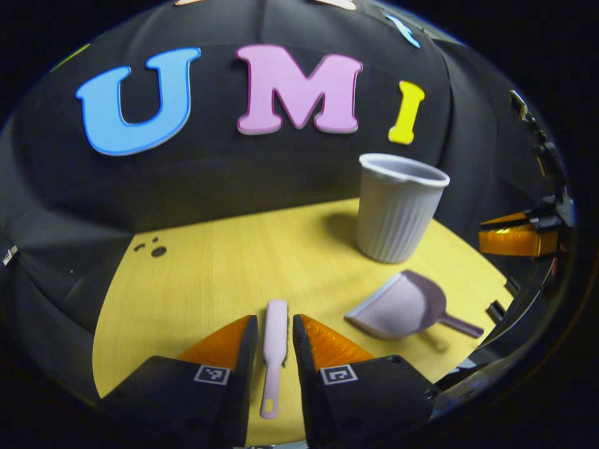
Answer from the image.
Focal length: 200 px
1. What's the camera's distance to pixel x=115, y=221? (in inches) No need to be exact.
That's 18 in.
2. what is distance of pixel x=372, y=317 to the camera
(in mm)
316 mm.
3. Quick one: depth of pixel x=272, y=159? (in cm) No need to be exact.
52 cm.
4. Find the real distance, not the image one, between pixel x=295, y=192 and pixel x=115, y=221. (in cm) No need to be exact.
Around 62 cm, point to point.
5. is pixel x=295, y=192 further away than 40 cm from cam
Yes.
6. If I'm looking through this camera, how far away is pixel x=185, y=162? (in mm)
Somewhere near 432 mm.
